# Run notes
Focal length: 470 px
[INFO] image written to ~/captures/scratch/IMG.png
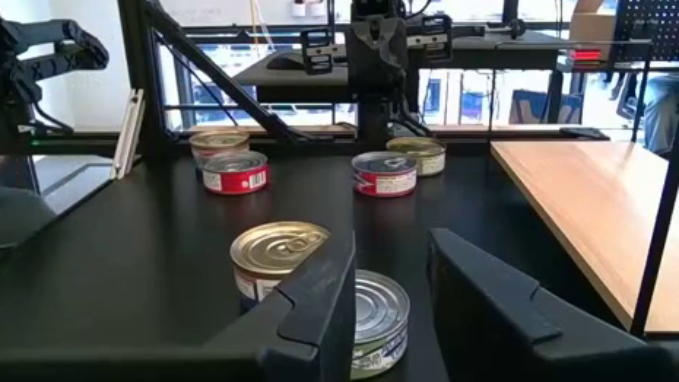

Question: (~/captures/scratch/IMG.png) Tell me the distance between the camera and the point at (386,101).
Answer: 0.729 m

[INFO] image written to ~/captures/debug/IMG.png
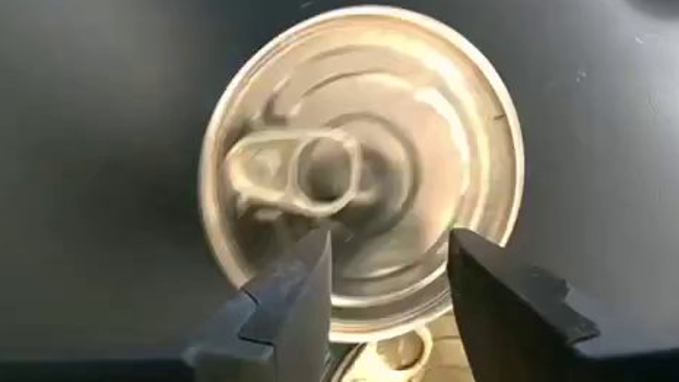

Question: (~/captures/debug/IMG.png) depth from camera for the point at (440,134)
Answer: 0.128 m

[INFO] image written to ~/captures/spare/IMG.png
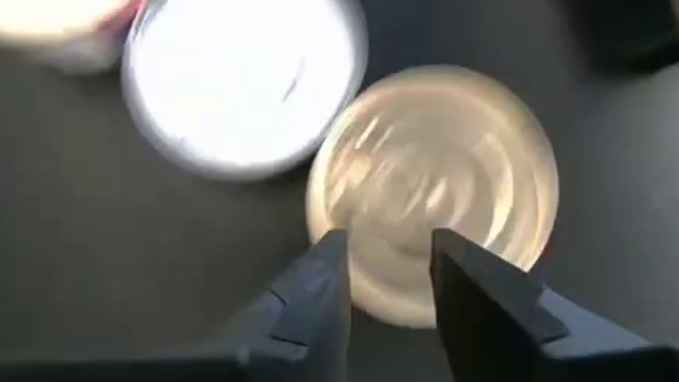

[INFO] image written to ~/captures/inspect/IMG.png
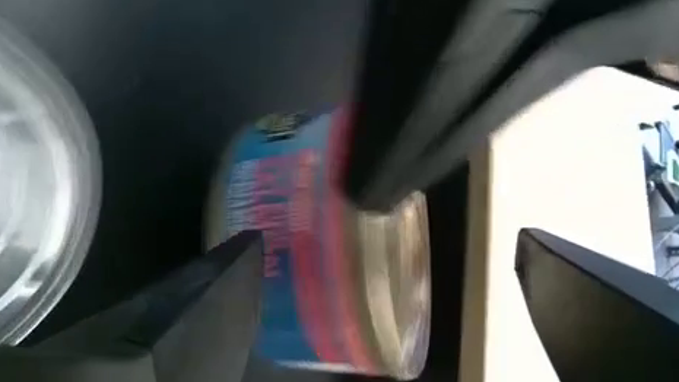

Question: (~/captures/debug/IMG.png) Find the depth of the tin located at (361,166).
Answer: 0.125 m

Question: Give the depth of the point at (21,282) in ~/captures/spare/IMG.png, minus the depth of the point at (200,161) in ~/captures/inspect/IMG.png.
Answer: 0.027 m

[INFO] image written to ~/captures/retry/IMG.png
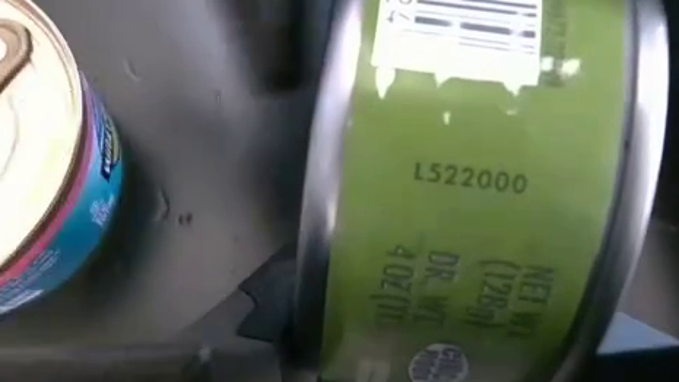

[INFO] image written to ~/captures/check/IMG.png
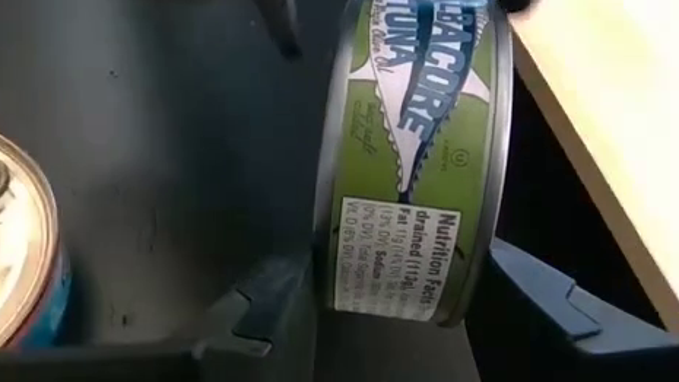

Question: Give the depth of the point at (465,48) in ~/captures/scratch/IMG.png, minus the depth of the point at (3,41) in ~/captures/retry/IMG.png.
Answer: 0.883 m

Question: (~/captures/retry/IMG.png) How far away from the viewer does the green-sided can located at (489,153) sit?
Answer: 0.049 m

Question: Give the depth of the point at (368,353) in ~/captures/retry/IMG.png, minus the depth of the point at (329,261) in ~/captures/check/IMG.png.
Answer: -0.033 m

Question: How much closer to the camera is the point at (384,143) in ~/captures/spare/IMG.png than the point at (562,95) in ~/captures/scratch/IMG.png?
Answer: 2.362 m

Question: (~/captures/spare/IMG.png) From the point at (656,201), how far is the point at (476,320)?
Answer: 0.190 m

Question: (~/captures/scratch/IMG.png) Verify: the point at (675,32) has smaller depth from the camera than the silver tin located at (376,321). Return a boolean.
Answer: false

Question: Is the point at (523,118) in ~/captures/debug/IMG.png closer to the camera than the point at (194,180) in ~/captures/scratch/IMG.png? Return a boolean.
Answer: true

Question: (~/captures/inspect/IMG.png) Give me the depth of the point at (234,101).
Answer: 0.181 m

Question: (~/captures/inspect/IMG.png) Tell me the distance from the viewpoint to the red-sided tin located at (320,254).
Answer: 0.114 m

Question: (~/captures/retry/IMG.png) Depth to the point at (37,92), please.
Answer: 0.101 m

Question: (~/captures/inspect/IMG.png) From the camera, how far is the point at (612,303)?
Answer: 0.073 m

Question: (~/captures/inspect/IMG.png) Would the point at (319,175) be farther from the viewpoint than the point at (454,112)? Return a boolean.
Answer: true

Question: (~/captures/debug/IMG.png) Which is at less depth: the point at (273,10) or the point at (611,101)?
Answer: the point at (273,10)

